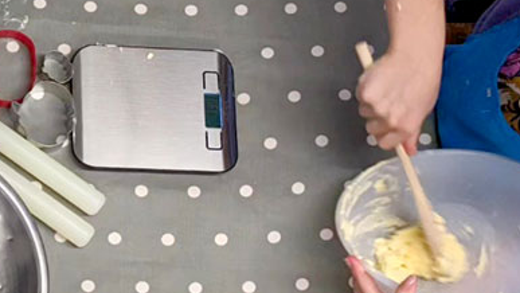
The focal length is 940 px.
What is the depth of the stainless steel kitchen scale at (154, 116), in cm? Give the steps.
Edge pixels: (72, 109), (236, 109)
True size parallel to the image plane ≈ 15.3 cm
Apparent size = 236 - 72 = 164 px
Depth = focal length × true size / apparent size = 940 × 15.3 / 164 = 87.7 cm
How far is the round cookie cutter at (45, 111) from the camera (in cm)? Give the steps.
Edge pixels: (44, 80), (44, 150)
True size parallel to the image plane ≈ 6.4 cm
Apparent size = 150 - 80 = 70 px
Depth = focal length × true size / apparent size = 940 × 6.4 / 70 = 85.9 cm
